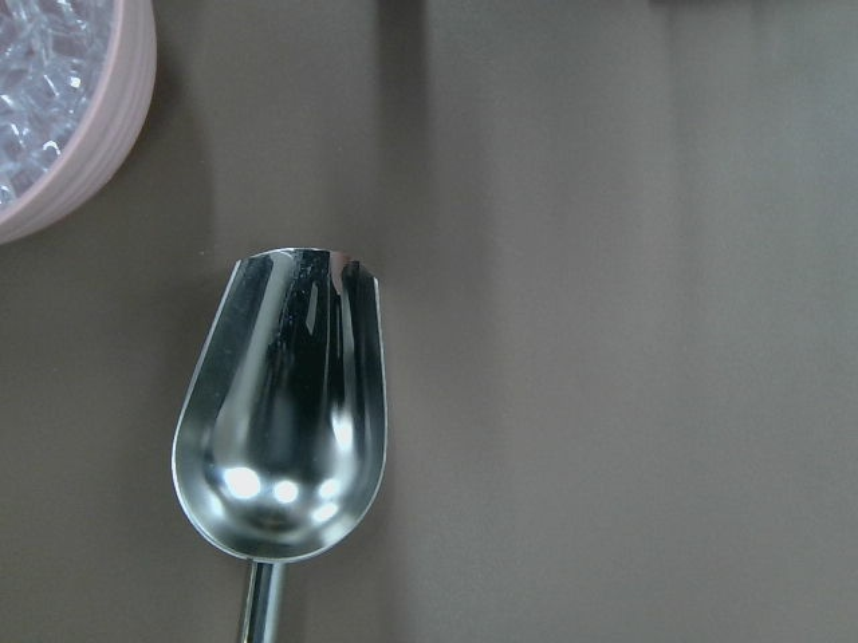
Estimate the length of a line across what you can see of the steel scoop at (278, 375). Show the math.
Real size: about 16.1 cm
Opposite edges: (278, 249), (278, 592)
Size in pixels = 592 - 249 = 343 px
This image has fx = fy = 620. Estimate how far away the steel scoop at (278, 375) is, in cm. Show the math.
Depth = focal length * real size / size in pixels = 620 * 16.1 / 343 = 29.1 cm
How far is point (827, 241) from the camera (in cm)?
31.2
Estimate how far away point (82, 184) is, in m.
0.25
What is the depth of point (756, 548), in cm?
31.6
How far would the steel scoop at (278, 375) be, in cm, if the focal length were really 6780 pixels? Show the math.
Depth = focal length * real size / size in pixels = 6780 * 16.1 / 343 = 318.2 cm
